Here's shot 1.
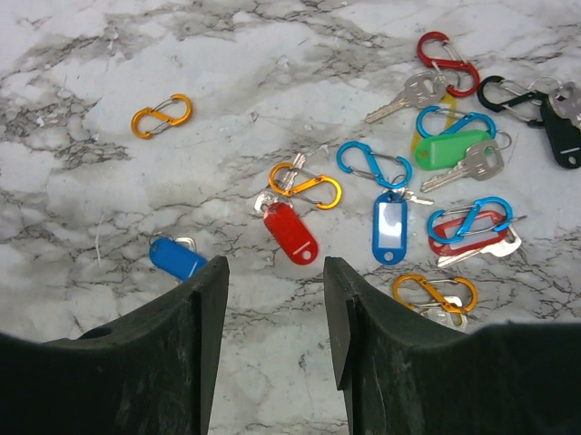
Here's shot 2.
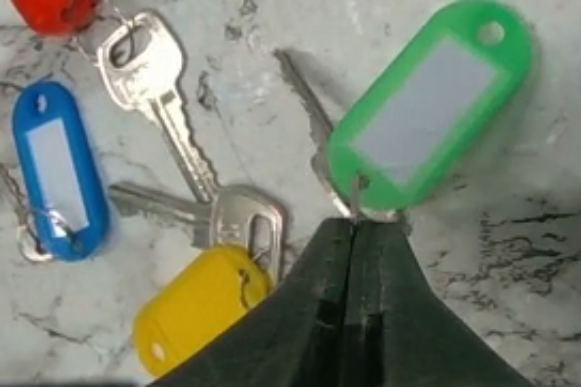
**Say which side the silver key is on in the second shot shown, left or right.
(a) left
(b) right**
(a) left

